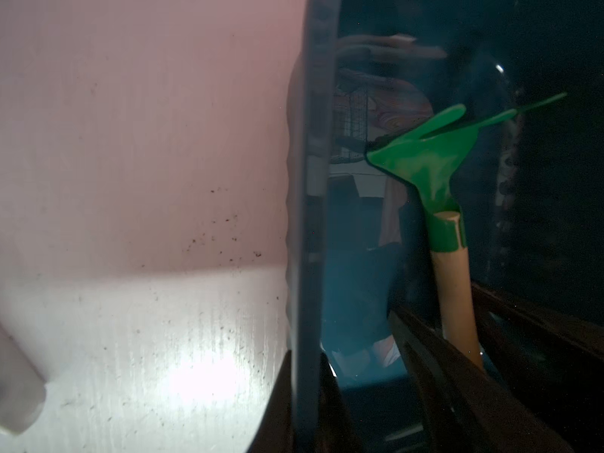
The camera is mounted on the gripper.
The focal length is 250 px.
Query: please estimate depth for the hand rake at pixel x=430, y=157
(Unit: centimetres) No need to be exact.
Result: 14
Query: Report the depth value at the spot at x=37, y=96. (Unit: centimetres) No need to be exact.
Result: 8
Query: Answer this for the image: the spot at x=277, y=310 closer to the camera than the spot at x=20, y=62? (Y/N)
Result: N.
